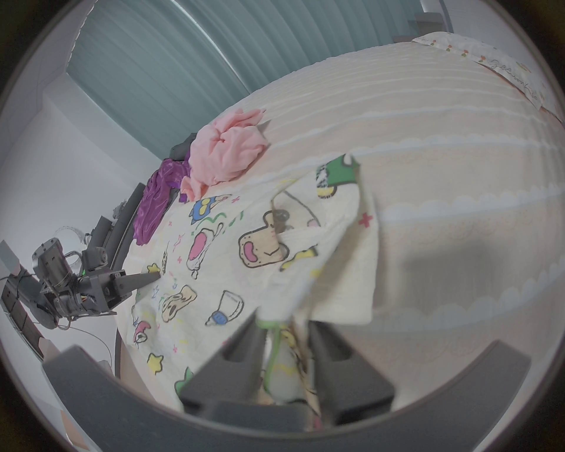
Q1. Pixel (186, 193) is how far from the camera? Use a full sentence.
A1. In camera coordinates, pixel (186, 193) has a depth of 30.3 centimeters.

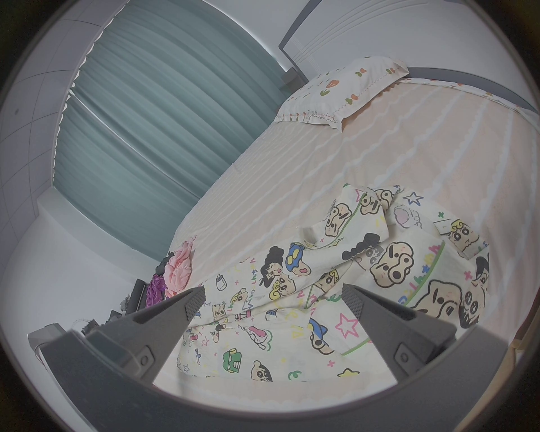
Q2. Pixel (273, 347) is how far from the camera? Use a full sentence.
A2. In camera coordinates, pixel (273, 347) has a depth of 16.0 centimeters.

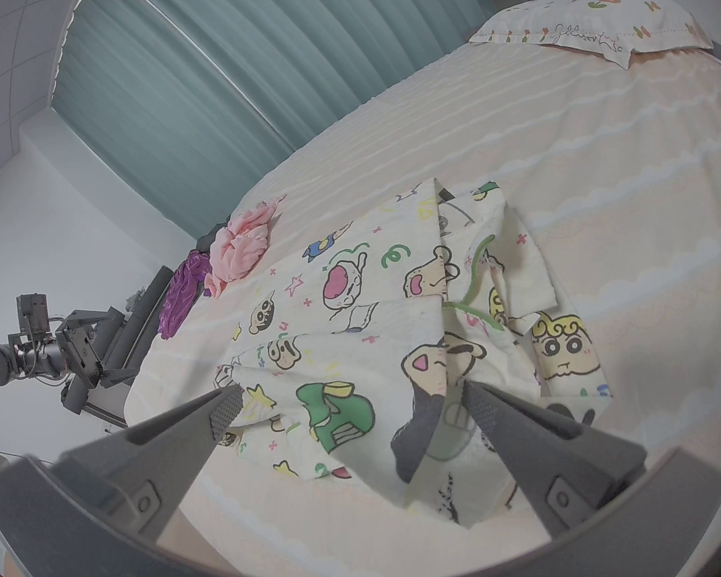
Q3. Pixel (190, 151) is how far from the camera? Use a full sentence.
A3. In camera coordinates, pixel (190, 151) has a depth of 140.7 centimeters.

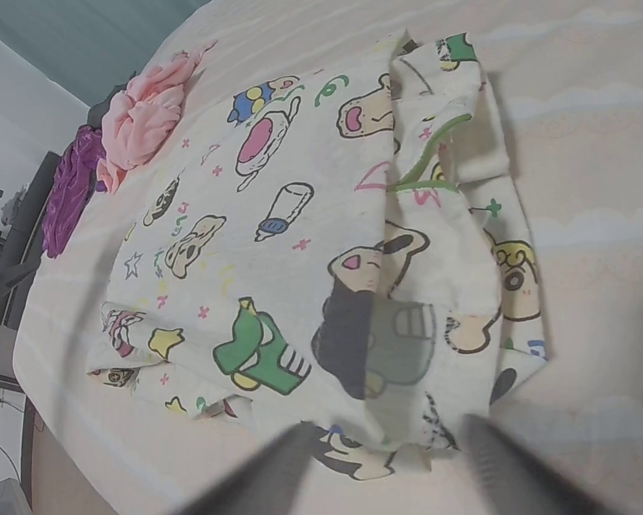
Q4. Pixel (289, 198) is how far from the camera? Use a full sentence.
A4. In camera coordinates, pixel (289, 198) has a depth of 15.6 centimeters.

